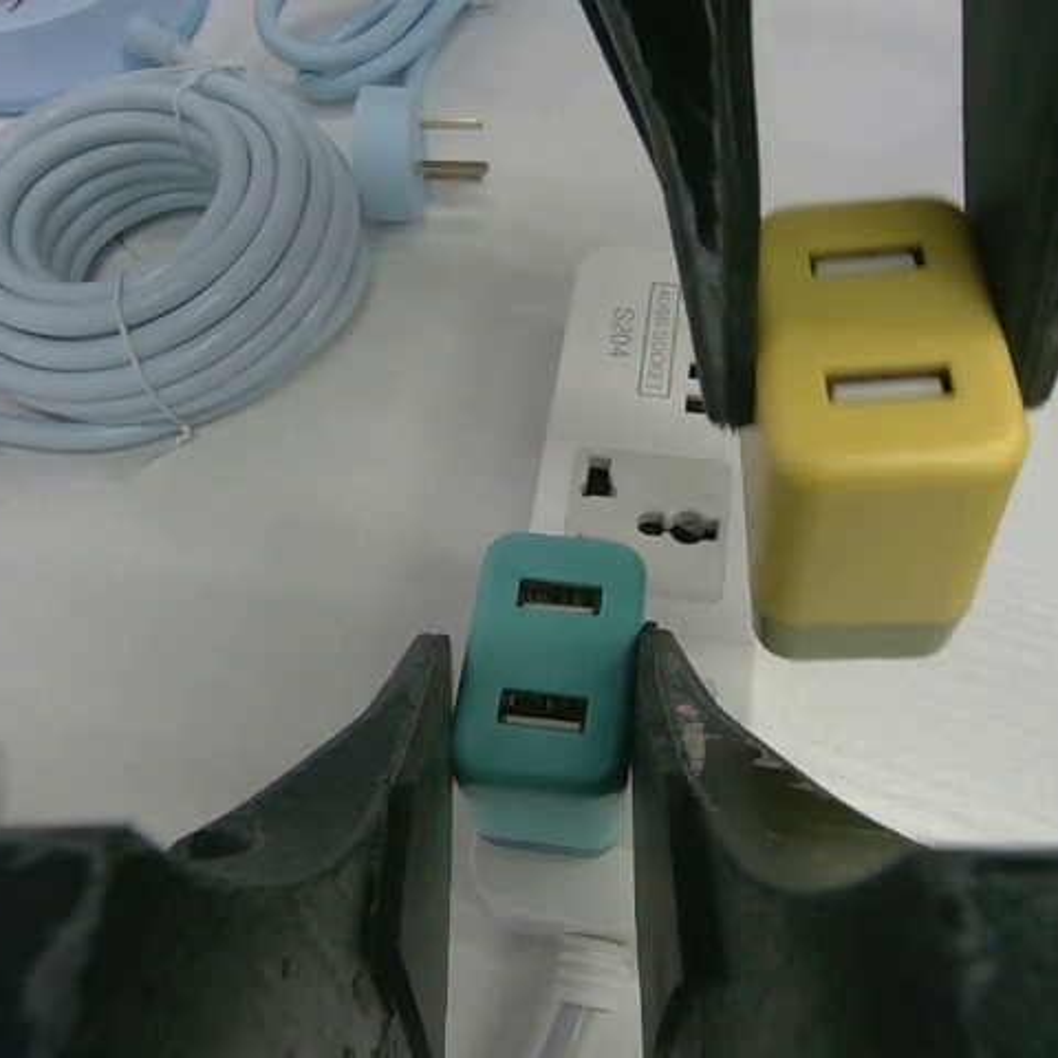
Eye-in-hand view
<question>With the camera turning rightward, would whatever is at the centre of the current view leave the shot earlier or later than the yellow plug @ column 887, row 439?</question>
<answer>earlier</answer>
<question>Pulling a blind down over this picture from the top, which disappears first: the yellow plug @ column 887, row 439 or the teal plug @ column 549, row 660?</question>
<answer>the yellow plug</answer>
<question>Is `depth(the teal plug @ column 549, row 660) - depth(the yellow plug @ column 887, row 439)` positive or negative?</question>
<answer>positive</answer>
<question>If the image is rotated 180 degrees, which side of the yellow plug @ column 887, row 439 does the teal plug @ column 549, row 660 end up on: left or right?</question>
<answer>right</answer>
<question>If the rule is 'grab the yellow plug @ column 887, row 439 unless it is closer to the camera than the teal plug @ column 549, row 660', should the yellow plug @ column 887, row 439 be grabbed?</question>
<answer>no</answer>
